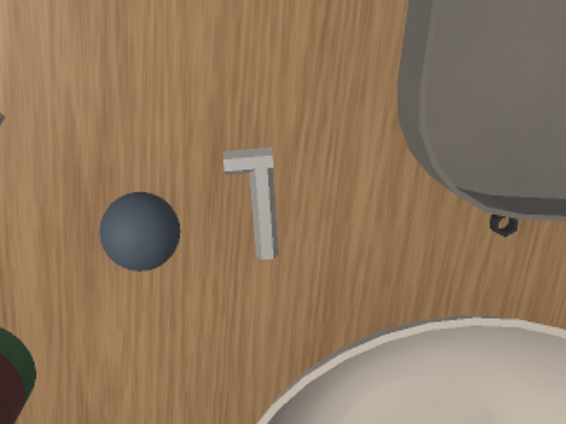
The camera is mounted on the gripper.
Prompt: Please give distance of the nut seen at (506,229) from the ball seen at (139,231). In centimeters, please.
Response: About 15.0 centimeters, straight-line.

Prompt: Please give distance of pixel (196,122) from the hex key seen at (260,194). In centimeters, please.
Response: About 3.7 centimeters, straight-line.

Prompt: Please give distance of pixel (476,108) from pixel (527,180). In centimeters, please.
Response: About 3.8 centimeters, straight-line.

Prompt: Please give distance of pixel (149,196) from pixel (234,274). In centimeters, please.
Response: About 5.3 centimeters, straight-line.

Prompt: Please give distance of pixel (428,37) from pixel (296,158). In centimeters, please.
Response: About 6.7 centimeters, straight-line.

